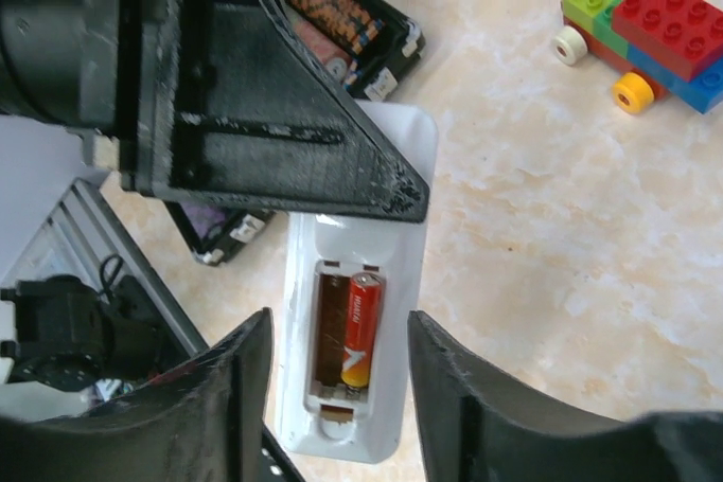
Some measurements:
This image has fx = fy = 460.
- From the viewpoint of someone facing the lens, which side is the red-orange battery seen at (x=363, y=328) on when compared to the brick car seen at (x=660, y=48), right or left?
- right
- If you're looking at the red-orange battery seen at (x=363, y=328) in the image and want to look at the brick car seen at (x=660, y=48) next, which way do you shift your gaze, left or right?
- right
- If the red-orange battery seen at (x=363, y=328) were moved to exactly where the brick car seen at (x=660, y=48) is, would it look smaller in the photo?
- yes
- If an editor dragged the two together until they overlapped, respecting occlusion by depth, which of the brick car seen at (x=660, y=48) or the red-orange battery seen at (x=363, y=328) would get covered?
- the brick car
